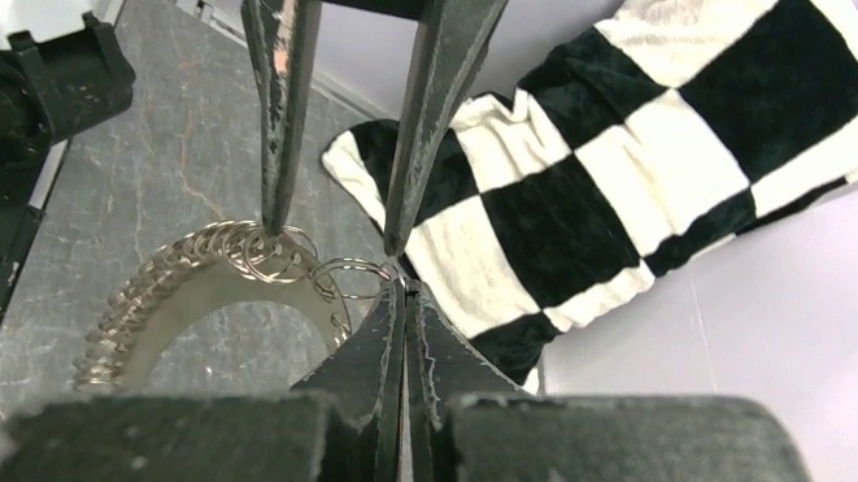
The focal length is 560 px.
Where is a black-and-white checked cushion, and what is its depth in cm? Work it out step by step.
Location: (715, 108)
Edges: (408, 259), (856, 11)
Size in pixels = sqrt((856 - 408)^2 + (259 - 11)^2) = 512 px
True size: about 54.4 cm
Depth = focal length * true size / size in pixels = 560 * 54.4 / 512 = 59.5 cm
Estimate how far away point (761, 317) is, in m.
0.714
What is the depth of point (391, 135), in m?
0.719
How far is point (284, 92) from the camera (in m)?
0.125
